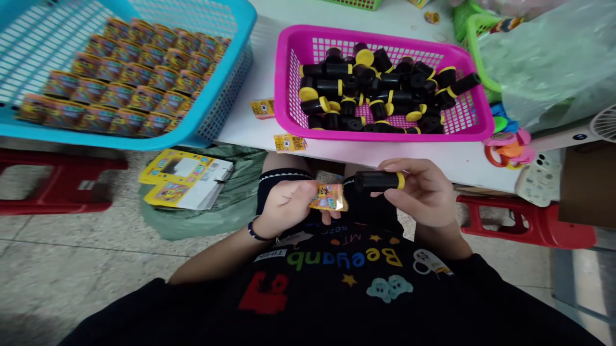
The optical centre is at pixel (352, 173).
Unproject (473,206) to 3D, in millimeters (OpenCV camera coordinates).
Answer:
(839, 302, 1060)

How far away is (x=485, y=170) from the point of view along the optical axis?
1.141ft

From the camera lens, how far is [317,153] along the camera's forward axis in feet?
0.948

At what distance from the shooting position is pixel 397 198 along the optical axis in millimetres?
146

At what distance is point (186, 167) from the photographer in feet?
2.078

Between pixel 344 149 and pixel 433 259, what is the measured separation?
0.267 m

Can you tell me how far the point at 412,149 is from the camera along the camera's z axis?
12.87 inches

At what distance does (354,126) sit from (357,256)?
0.270 meters

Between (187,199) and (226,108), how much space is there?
0.615 metres

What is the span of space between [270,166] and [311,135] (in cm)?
35.7

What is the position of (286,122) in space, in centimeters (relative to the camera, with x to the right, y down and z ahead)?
(-8.6, -8.9, 20.1)

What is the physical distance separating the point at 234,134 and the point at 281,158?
22.8 centimetres

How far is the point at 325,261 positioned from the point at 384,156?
25.7cm

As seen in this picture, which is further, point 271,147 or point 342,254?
point 271,147

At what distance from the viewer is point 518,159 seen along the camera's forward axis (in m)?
0.341

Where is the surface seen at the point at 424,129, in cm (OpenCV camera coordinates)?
(14.0, -11.3, 29.7)

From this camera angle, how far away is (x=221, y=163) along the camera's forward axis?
2.197 ft

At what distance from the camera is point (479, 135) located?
0.817 feet

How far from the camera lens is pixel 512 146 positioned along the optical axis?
346mm
